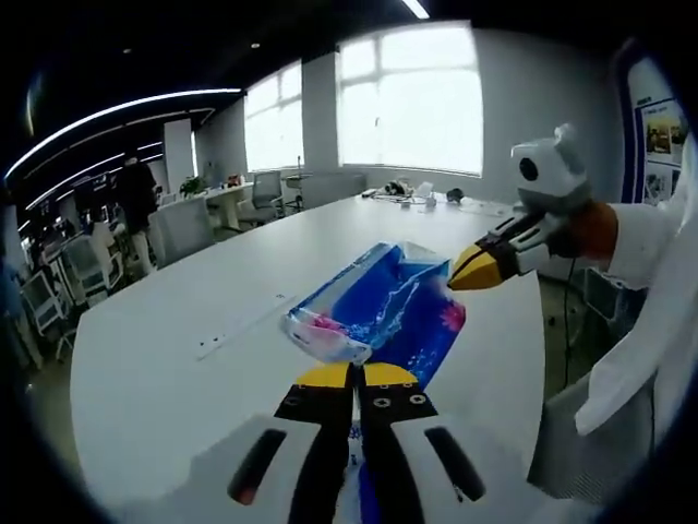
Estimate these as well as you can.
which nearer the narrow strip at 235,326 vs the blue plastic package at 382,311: the blue plastic package
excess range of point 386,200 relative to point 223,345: 1094 millimetres
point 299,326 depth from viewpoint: 138 millimetres
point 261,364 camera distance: 356 millimetres
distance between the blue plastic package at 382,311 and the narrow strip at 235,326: 420 millimetres
